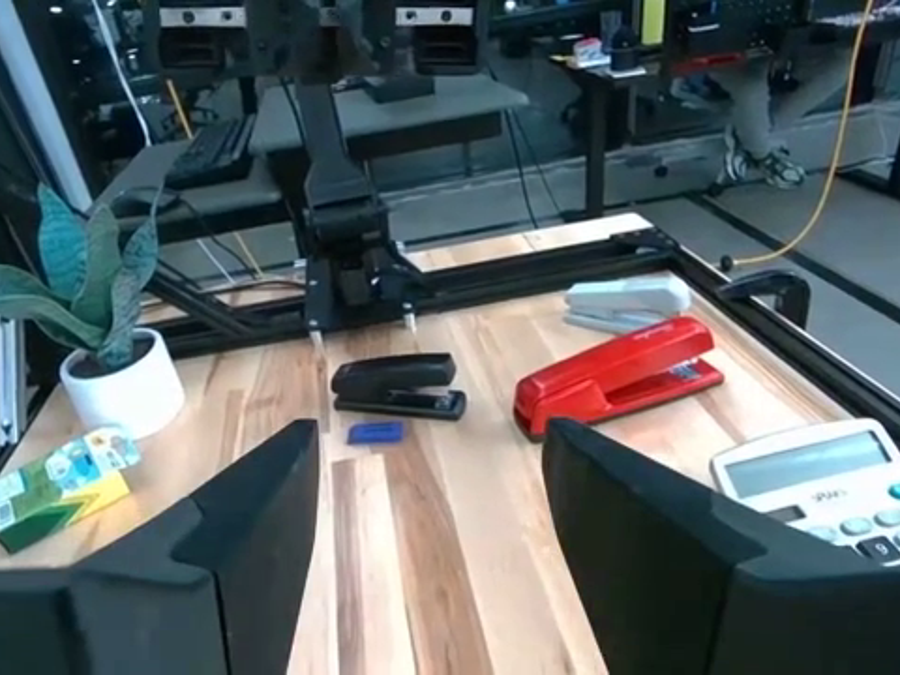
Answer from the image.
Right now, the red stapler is 42.5 cm from the gripper tips.
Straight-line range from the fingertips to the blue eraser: 42.0 cm.
